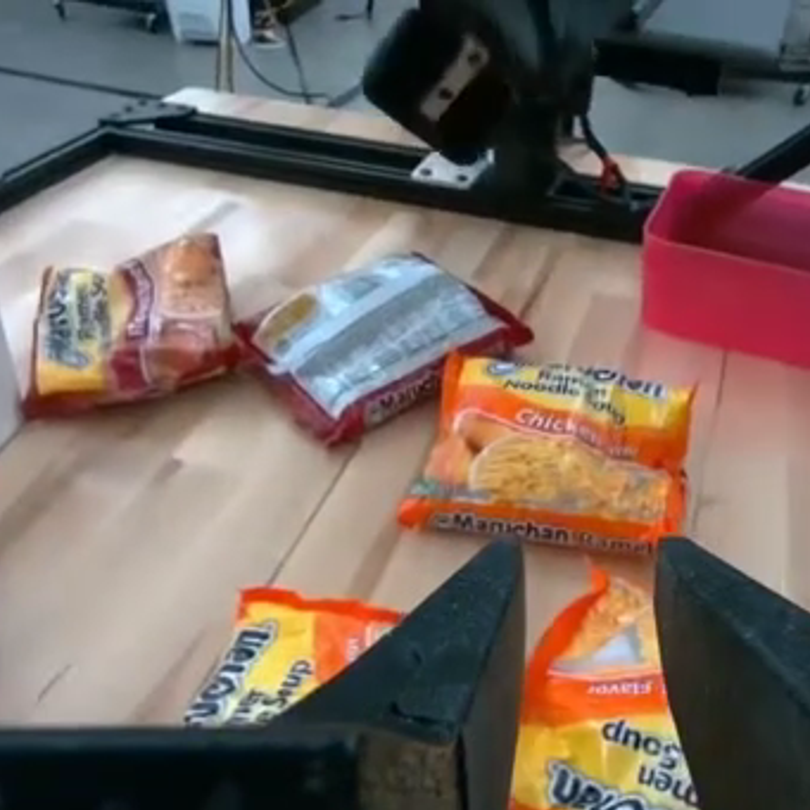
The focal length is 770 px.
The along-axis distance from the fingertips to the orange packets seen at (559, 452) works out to 0.237 metres.
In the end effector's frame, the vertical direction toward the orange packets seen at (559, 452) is down.
